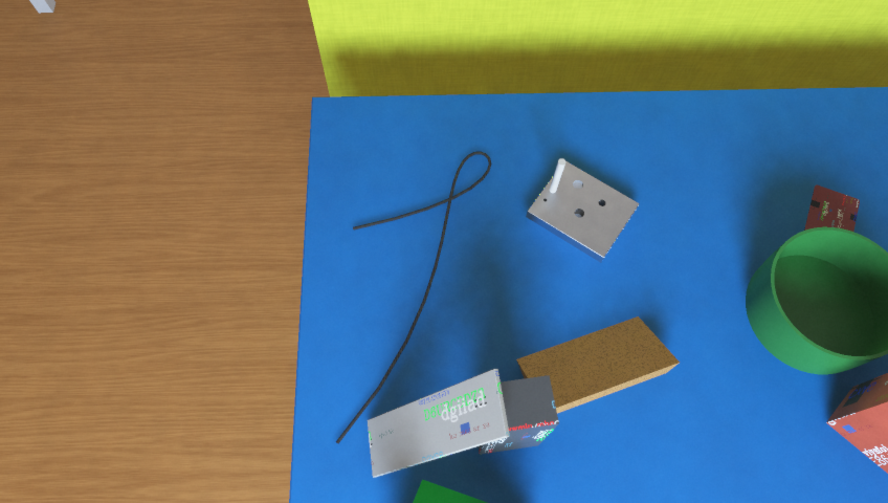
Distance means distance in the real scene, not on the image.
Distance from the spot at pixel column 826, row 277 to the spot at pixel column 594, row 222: 270mm
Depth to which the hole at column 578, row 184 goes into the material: 4mm
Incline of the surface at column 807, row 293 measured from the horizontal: 0 degrees
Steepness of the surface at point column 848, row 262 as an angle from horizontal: 88 degrees
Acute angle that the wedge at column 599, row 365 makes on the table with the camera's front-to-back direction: 69 degrees
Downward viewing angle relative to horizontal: 66 degrees
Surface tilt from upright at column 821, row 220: 90 degrees
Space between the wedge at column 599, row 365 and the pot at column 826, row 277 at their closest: 111mm
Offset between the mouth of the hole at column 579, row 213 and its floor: 13mm
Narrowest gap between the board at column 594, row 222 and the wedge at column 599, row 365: 73mm
